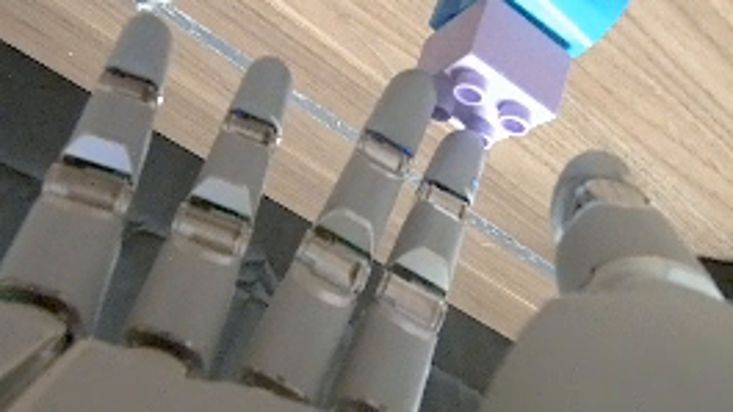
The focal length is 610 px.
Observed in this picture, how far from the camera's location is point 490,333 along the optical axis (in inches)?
29.80

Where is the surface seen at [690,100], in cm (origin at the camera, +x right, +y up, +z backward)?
(10.8, 3.2, -21.3)

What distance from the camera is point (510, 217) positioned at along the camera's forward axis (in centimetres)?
38.2

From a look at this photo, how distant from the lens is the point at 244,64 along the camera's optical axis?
33.8 cm

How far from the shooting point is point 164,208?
567 millimetres

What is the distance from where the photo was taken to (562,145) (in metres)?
0.276

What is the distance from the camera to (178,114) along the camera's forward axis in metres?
0.482

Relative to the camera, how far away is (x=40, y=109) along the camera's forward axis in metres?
0.521

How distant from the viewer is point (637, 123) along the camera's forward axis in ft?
0.780

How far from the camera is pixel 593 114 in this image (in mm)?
245
